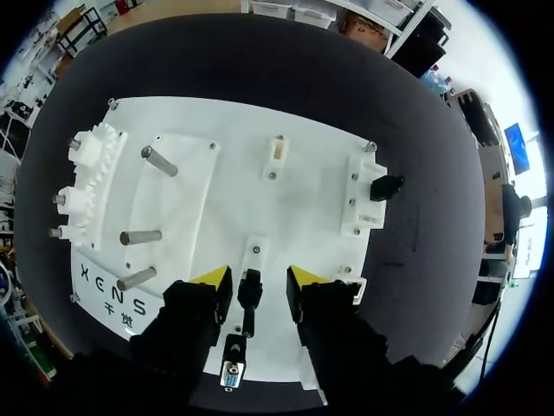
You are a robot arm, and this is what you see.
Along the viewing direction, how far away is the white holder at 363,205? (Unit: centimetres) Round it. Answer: I'd say 12 centimetres.
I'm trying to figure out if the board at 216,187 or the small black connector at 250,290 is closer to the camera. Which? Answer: The small black connector, it seems.
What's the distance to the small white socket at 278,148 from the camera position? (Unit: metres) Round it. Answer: 0.13 metres or so.
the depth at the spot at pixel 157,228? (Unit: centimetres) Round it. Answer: 12 centimetres from the camera.
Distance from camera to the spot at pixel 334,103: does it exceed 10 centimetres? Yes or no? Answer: Yes
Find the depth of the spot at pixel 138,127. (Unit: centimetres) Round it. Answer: 13 centimetres or so.
